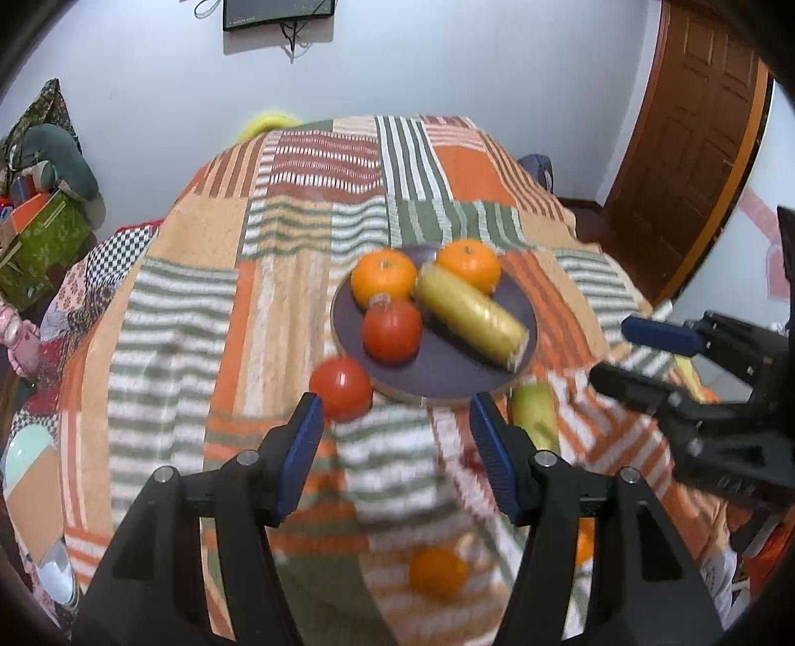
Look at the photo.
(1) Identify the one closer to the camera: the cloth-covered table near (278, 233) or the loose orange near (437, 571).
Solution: Looks like the loose orange.
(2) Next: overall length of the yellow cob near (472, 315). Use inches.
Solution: I'd guess 4.2 in.
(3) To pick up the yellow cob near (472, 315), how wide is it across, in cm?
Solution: Just about 4.1 cm.
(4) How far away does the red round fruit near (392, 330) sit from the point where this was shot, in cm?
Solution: Approximately 23.0 cm.
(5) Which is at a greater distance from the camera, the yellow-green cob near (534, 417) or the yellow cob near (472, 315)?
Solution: It's the yellow cob.
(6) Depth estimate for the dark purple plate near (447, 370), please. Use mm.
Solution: 251 mm from the camera.
